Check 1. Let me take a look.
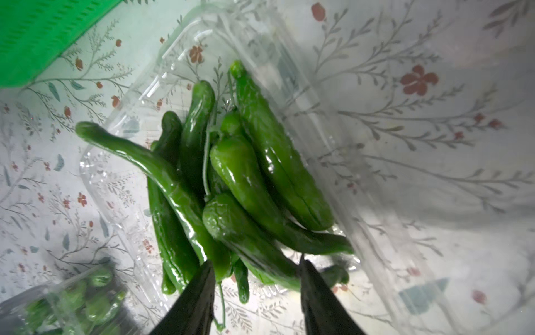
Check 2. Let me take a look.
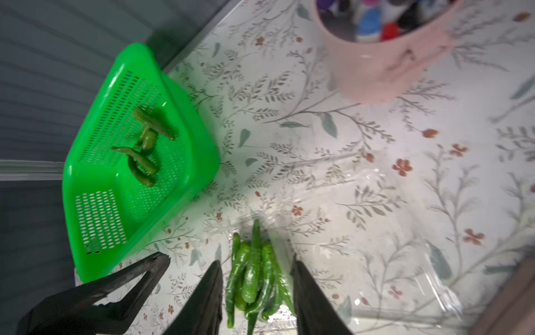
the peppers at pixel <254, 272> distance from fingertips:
6 inches
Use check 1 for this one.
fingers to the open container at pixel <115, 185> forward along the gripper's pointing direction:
4 inches
